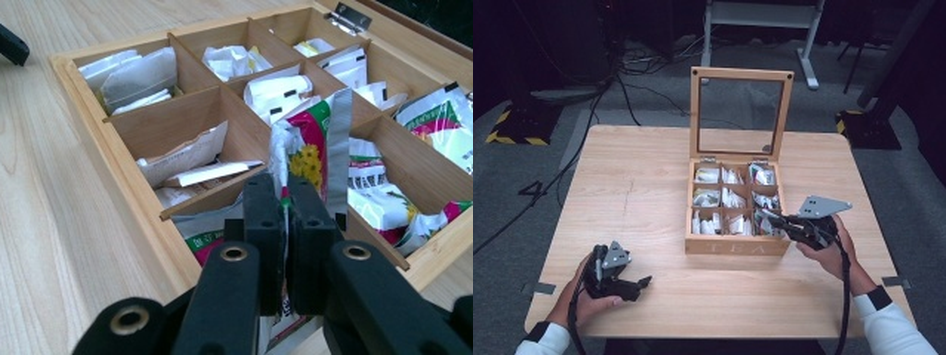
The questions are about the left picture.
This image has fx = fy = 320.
Of the two, the point at (302,164) and the point at (130,45), which is closest to the camera?
the point at (302,164)
Between the point at (275,86) and the point at (30,29), which is nearer the lens?
the point at (275,86)
Which of the point at (37,204) and the point at (244,21) is the camera farther from?
the point at (244,21)
what is distance of the point at (29,202) to the camera
0.222 metres
What's the straight distance from the point at (130,45) over to the point at (29,202)?
0.127 metres
